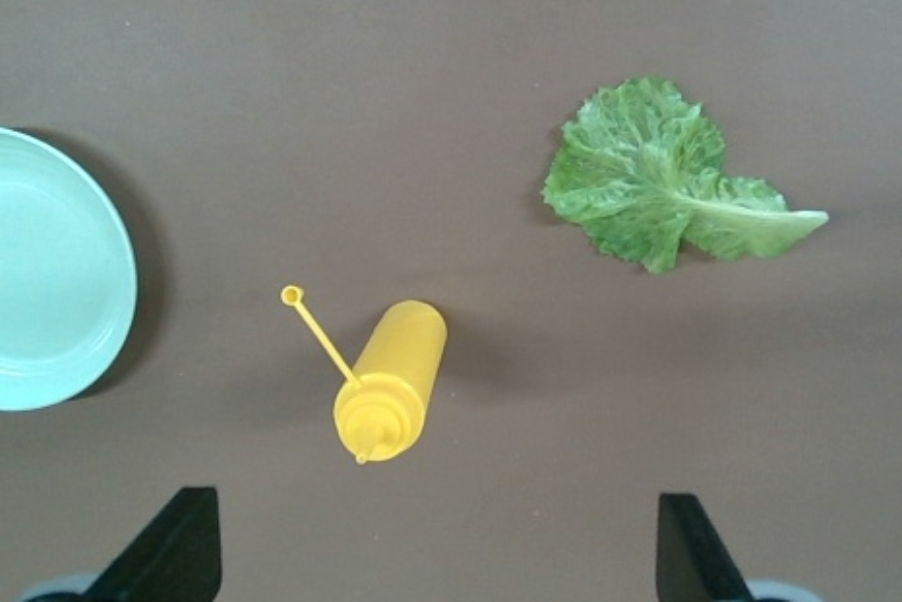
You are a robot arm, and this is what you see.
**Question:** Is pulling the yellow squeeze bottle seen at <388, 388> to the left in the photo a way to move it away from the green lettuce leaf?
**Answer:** Yes.

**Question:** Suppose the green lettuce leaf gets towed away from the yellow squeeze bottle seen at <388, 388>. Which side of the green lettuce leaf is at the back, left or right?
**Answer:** Left.

